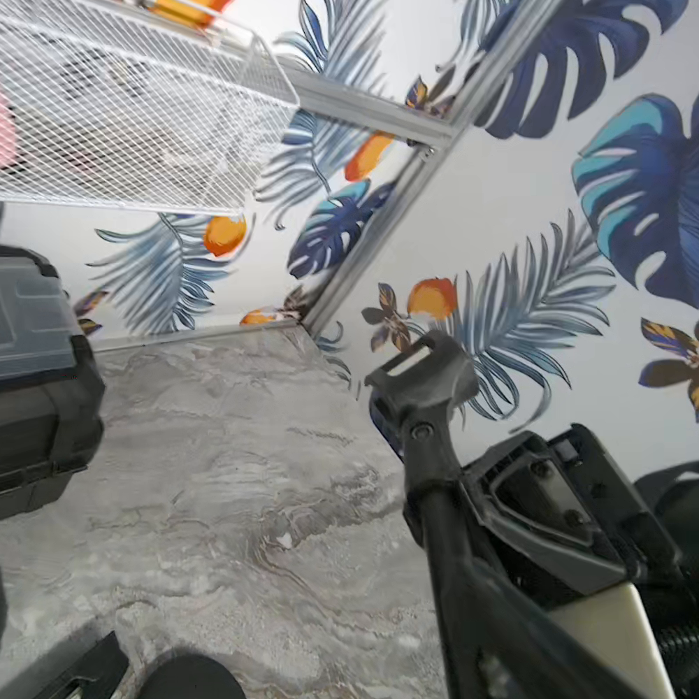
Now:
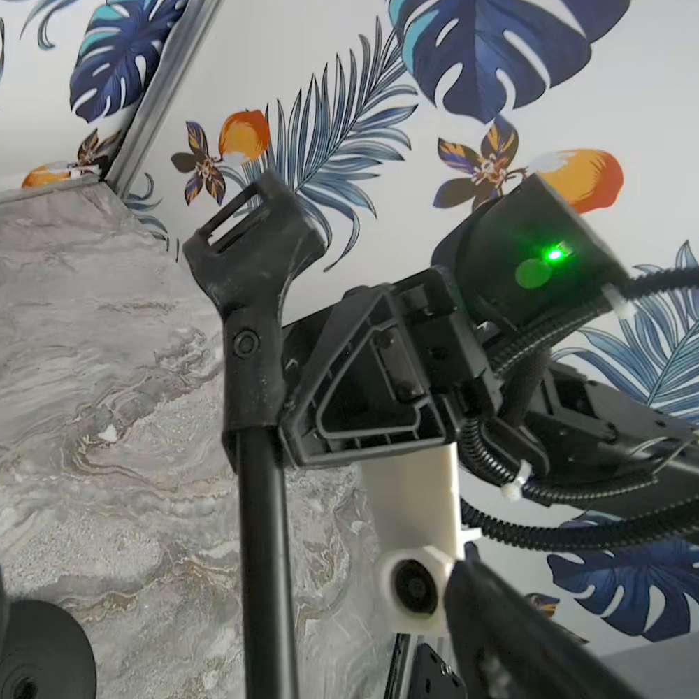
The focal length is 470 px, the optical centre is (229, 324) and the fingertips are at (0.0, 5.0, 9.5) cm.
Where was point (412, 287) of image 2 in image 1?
[562, 440]
